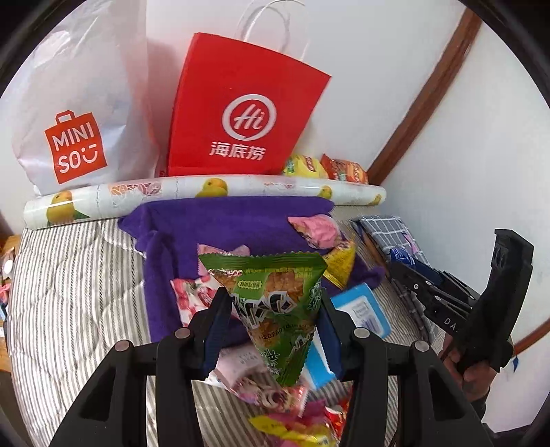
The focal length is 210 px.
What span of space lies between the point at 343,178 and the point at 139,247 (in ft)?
1.77

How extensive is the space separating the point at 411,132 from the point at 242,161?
61.7 centimetres

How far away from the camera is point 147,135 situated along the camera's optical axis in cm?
25.0

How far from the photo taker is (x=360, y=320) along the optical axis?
0.776ft

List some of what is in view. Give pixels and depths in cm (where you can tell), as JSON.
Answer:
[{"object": "green snack packet", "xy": [275, 299], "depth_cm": 9.0}, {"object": "white Miniso bag", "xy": [76, 113]}, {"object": "purple cloth", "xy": [206, 224], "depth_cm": 31.1}]

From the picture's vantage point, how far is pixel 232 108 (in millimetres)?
264

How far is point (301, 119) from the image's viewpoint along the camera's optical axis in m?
0.33

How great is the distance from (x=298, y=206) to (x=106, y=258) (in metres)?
0.34

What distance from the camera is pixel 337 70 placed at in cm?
35.4

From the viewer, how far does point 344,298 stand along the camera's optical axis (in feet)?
0.83

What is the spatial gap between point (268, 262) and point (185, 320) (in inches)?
6.44

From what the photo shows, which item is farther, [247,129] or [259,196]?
[259,196]

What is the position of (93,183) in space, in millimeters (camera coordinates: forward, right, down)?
(213, -254, -79)

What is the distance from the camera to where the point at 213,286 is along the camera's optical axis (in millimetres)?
243

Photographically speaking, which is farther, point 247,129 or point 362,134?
point 362,134

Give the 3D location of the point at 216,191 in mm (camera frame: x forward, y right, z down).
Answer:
(311, -85, -73)

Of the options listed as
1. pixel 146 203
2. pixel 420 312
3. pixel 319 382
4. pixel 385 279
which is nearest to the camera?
pixel 319 382

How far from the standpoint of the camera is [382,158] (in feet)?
2.16
